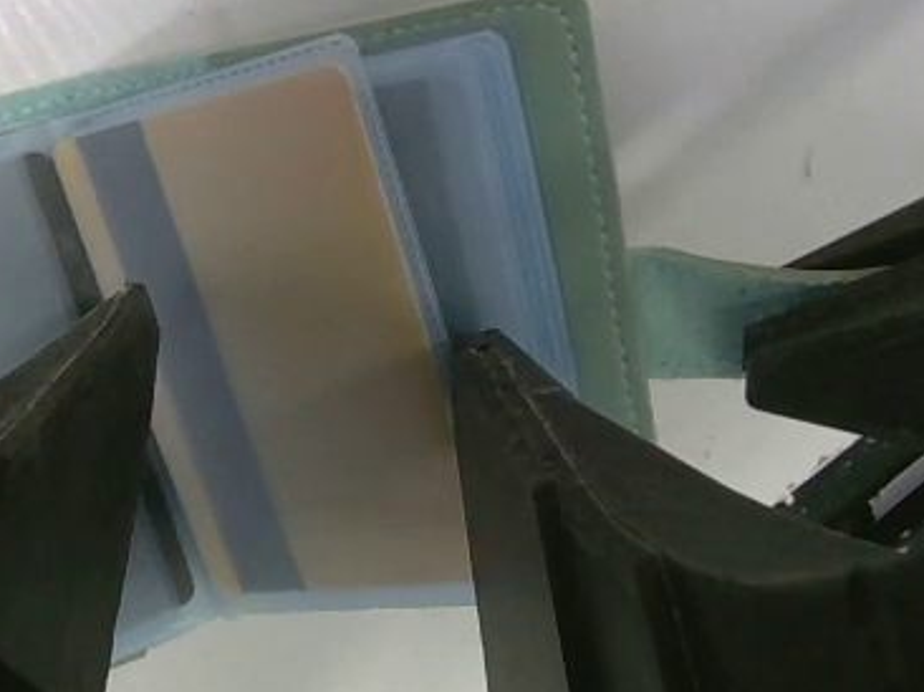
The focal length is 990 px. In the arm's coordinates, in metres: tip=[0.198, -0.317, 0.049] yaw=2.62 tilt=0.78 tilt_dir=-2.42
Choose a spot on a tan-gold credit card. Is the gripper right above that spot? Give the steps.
Tan-gold credit card: pixel (301, 420)
Spot straight below the gripper: (297, 349)
Gap right in the picture ≈ 0.001 m
Gap up in the picture ≈ -0.012 m
Picture right, in the arm's axes = (cos(yaw), sin(yaw)) = (cos(2.62), sin(2.62)) = (-0.867, 0.498)
Picture up, in the arm's axes = (-sin(yaw), cos(yaw)) = (-0.498, -0.867)
Move = gap right × picture right + gap up × picture up = 0.001 × (-0.867, 0.498) + (-0.012) × (-0.498, -0.867) = (0.005, 0.011) m
Goal = tip + move = (0.198, -0.317) + (0.005, 0.011) = (0.203, -0.306) m
Length of the move = √(0.005² + 0.011²) = 0.012 m
Lined up (within 0.02 m)? 0.012 < 0.02, so yes
